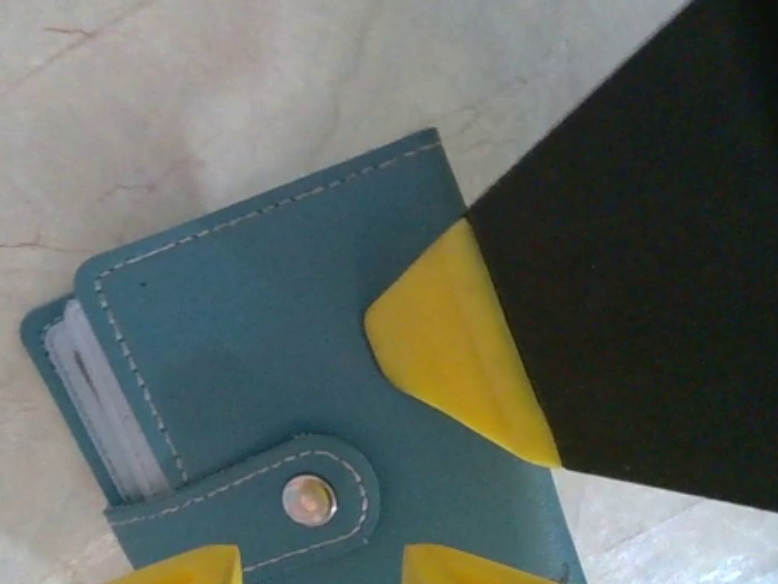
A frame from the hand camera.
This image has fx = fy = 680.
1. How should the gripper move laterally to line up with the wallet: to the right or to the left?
left
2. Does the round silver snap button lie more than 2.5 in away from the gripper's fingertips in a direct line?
No
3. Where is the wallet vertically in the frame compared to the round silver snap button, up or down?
up
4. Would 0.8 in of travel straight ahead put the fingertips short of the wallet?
Yes
